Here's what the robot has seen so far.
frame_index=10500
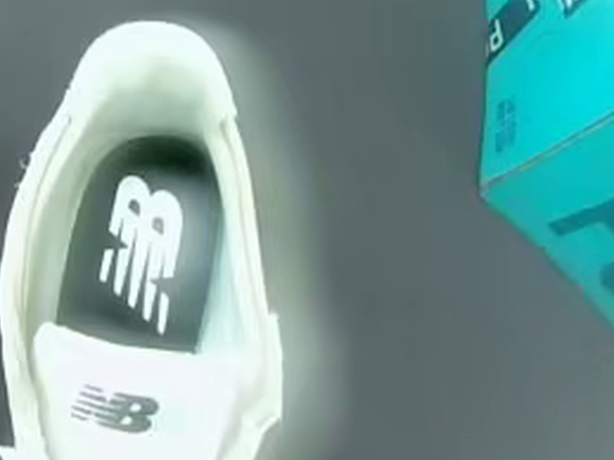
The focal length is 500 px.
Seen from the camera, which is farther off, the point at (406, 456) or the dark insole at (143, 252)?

the point at (406, 456)

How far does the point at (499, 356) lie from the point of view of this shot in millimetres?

approx. 304 millimetres

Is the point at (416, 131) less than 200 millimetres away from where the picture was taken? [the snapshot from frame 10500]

nope

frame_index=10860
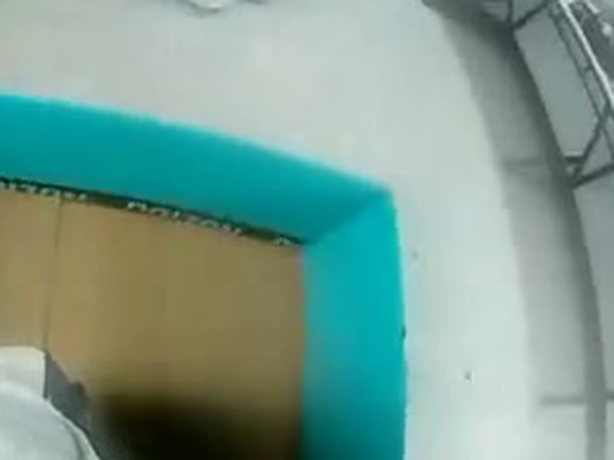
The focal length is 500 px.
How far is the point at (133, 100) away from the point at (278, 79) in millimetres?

approx. 568 millimetres

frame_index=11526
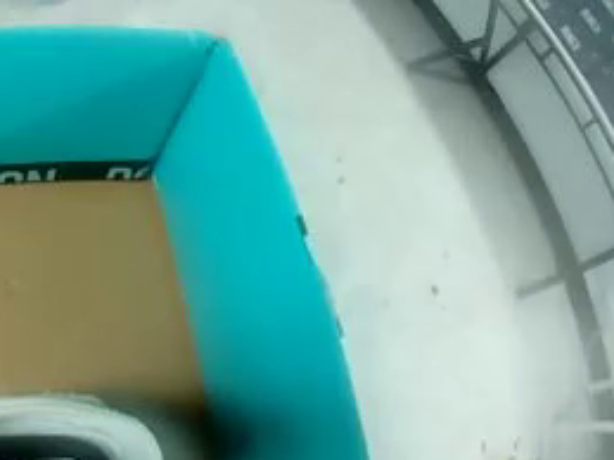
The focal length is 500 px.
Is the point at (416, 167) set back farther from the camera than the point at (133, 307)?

yep

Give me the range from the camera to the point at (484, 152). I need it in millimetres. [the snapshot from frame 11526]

approx. 2406 millimetres

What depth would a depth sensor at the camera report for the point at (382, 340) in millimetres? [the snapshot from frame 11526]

approx. 1523 millimetres

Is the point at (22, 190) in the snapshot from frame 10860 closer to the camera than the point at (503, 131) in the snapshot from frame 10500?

nope

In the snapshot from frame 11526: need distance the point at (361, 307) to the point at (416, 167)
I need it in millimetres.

approx. 734 millimetres

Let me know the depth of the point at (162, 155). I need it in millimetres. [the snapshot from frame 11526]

approx. 358 millimetres

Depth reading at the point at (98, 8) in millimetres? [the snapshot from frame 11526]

approx. 1528 millimetres

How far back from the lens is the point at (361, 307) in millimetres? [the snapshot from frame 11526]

approx. 1526 millimetres

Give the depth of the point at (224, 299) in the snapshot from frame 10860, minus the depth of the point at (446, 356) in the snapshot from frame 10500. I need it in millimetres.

190 millimetres

